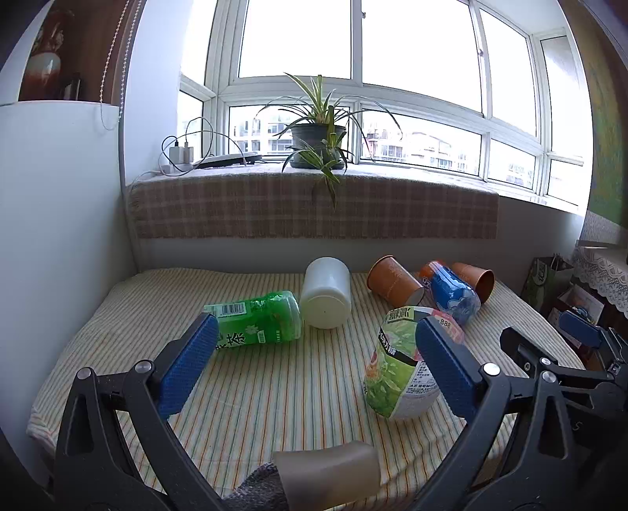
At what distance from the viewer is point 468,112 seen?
3.598 ft

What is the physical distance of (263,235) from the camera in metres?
0.500

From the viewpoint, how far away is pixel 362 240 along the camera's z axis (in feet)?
1.708

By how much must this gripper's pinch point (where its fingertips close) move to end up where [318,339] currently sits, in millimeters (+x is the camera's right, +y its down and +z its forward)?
(6, 88, 184)

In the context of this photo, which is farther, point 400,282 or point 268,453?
point 400,282

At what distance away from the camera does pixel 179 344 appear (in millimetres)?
78

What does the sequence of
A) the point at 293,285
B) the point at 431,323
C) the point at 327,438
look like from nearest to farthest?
the point at 431,323 < the point at 327,438 < the point at 293,285

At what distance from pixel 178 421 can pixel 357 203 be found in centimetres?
47.4

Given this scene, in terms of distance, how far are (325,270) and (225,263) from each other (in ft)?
0.888

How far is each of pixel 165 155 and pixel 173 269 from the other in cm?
34.0

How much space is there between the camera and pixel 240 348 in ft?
0.944

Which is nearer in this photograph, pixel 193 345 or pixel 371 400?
pixel 193 345

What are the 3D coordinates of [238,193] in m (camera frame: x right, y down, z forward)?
(-0.153, -0.111, 0.464)

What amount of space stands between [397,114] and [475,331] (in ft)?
4.000

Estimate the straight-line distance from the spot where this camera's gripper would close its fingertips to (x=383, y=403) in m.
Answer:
0.141

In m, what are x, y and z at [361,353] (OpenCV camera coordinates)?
(0.061, 0.135, 0.290)

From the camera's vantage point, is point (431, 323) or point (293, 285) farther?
point (293, 285)

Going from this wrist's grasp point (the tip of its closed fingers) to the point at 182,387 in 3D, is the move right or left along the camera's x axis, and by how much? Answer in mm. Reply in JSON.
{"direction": "left", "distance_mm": 48}

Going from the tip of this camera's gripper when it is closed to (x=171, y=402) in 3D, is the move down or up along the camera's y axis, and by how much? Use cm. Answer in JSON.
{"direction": "down", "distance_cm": 1.7}

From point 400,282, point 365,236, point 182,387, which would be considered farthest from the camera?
point 365,236

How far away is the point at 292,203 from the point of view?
481 mm

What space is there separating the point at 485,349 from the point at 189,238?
1.972 ft

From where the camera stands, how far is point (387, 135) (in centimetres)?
118.3

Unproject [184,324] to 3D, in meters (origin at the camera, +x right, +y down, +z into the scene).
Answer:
(-0.194, 0.113, 0.312)

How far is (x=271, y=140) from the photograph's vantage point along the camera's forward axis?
117.3cm

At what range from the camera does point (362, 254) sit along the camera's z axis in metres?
0.533

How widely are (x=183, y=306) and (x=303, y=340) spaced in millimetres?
209
